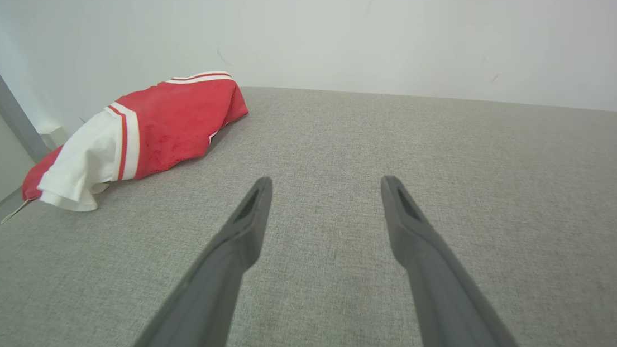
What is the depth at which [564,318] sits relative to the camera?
0.494 ft

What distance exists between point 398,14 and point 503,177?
0.423 meters

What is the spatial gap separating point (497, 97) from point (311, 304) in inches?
24.24

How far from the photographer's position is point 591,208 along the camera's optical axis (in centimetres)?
20.6

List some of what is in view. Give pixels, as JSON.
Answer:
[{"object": "grey metal post", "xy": [10, 115]}]

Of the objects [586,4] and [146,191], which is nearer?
[146,191]

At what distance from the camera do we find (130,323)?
0.574 ft

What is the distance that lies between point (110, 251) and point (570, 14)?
2.552 ft

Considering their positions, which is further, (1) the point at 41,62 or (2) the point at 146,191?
(1) the point at 41,62

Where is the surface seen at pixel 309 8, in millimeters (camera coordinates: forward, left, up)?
(549, -3, 335)

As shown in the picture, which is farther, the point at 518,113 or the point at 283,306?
the point at 518,113

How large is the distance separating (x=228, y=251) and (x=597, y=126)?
1.565 ft

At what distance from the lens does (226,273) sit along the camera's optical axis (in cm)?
7.2

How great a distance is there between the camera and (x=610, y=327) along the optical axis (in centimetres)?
14.3

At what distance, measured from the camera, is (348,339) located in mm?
158

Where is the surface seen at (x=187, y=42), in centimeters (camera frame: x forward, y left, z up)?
(63.3, 27.5, 30.0)

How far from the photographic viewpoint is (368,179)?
253 millimetres

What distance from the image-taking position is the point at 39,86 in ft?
2.563
